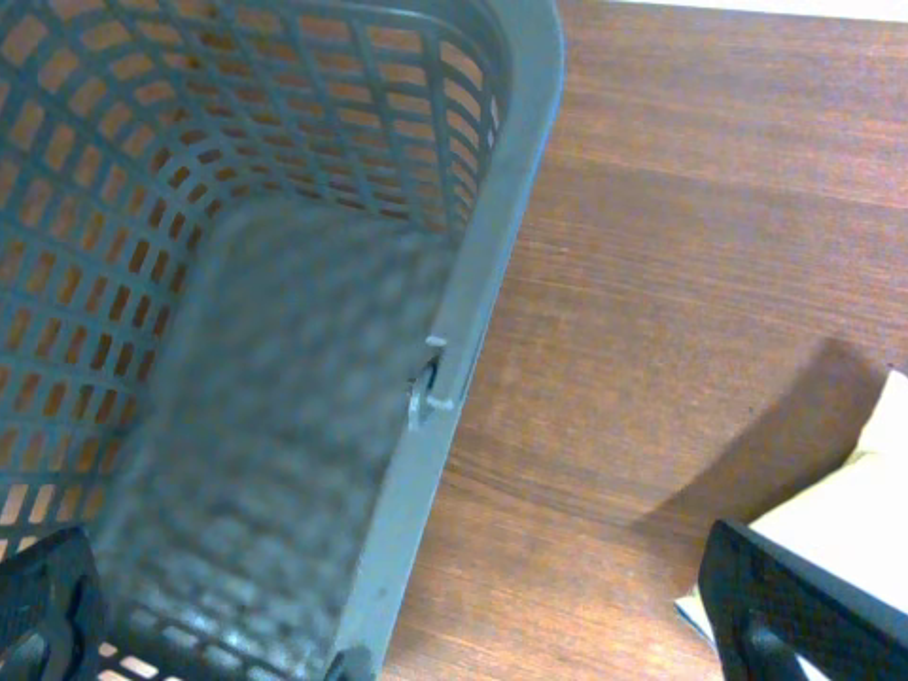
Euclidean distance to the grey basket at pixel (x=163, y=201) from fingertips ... 43 centimeters
